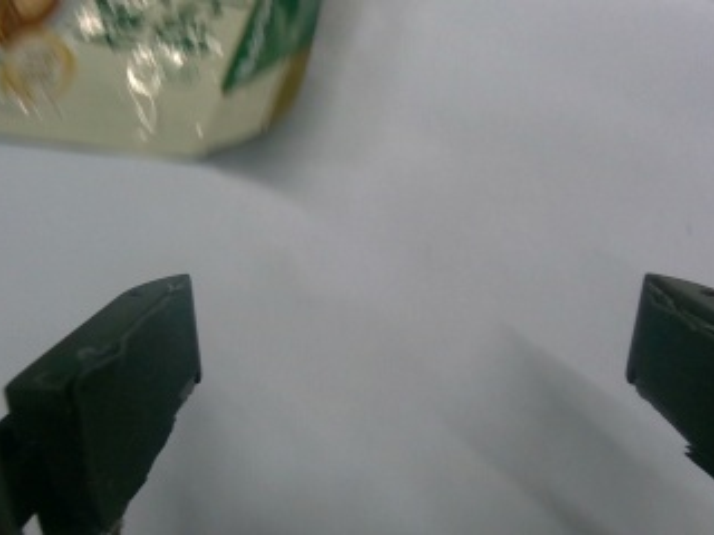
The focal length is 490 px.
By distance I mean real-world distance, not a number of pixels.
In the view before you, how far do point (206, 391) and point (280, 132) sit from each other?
0.09 metres

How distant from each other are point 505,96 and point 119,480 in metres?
0.16

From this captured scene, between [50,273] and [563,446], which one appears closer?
[563,446]

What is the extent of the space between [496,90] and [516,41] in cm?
2.5

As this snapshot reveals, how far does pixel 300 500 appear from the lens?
0.12 m

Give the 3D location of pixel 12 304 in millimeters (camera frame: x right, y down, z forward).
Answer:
(-106, 11, 152)

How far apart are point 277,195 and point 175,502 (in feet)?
0.30

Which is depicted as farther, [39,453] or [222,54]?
[222,54]

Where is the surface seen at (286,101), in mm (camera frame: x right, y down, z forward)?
(-21, -49, 145)

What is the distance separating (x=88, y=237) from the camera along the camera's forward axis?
0.16 m

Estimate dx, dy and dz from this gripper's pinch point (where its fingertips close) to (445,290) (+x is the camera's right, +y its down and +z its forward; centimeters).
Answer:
(1.3, 0.0, 2.6)

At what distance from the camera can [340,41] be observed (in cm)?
18.5

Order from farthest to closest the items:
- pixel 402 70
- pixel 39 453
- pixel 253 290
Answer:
pixel 402 70
pixel 253 290
pixel 39 453

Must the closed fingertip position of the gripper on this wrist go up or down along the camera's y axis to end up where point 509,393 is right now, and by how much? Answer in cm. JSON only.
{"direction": "down", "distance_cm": 2.6}

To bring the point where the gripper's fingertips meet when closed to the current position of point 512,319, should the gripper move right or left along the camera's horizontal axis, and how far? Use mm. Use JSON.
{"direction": "right", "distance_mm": 30}

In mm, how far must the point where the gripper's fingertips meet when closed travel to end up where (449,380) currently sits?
30

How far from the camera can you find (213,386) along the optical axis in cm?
13.3

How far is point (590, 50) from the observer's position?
0.558ft

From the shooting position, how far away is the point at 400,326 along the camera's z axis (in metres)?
0.14

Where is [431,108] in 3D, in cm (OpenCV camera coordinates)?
(2.6, -5.5, 16.6)

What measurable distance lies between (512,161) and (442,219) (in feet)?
0.10

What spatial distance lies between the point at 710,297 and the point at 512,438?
0.199 ft

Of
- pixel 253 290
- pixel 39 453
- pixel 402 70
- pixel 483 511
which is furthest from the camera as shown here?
pixel 402 70

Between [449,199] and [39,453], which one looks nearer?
[39,453]

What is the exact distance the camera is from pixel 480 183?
151mm

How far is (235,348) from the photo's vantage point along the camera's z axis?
0.14 m

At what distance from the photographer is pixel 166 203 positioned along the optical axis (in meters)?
0.16
